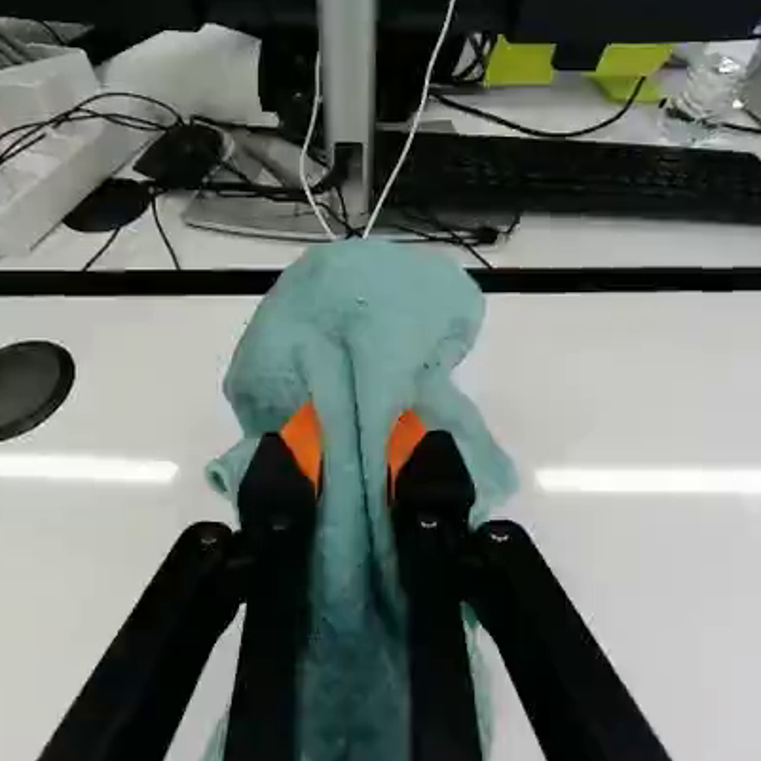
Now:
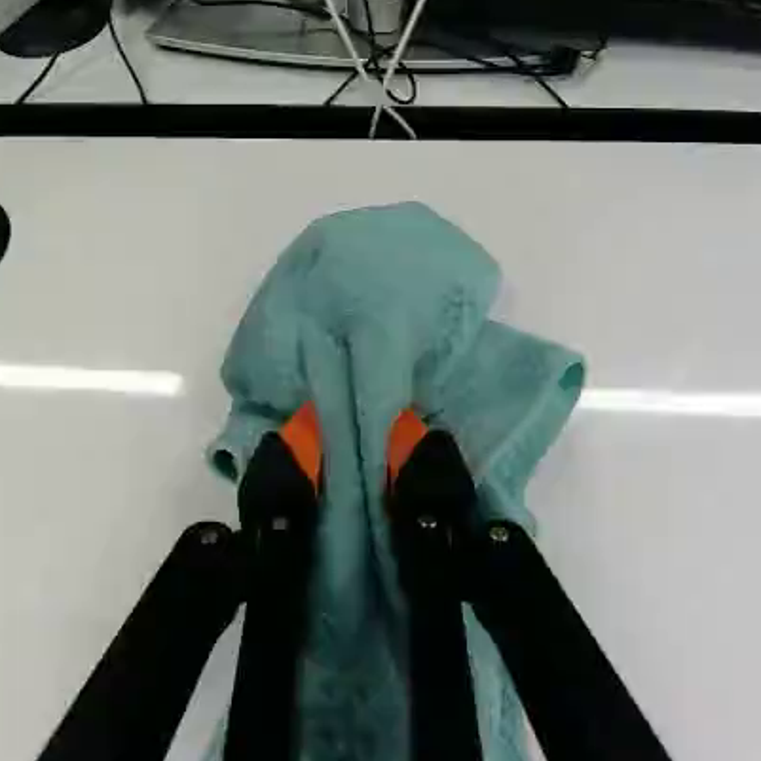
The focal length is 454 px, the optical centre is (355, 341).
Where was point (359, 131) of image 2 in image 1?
hidden
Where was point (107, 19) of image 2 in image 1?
[150, 203]
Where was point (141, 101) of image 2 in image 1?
[175, 268]
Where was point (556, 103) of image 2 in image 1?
[483, 264]
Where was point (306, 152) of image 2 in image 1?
hidden
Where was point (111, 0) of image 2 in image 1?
[153, 190]
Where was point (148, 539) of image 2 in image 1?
hidden
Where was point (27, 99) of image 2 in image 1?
[89, 268]
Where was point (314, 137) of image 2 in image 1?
hidden
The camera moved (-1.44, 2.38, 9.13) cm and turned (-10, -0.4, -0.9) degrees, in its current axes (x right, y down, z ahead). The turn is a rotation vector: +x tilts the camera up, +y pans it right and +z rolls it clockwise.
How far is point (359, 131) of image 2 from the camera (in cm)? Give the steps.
In image 1: hidden, so can't triangulate
Depth by eye ≈ 31.9 cm
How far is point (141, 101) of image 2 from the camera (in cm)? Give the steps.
In image 1: (175, 268)
Lens distortion: small
Corrected for the turn = (175, 268) rotated by (10, 0.4, 0.9) degrees = (172, 181)
Disparity in y = 181 - 101 = 80 px
Pixels from centre = 181 - 341 = -160 px
Depth = (focal length · move down - pixels from centre · move ahead) / disparity = (454 · 2.38 - (-160) · 9.13) / 80 = (1080.52 - (-1460.8)) / 80 = 2541.32 / 80 = 31.8 cm
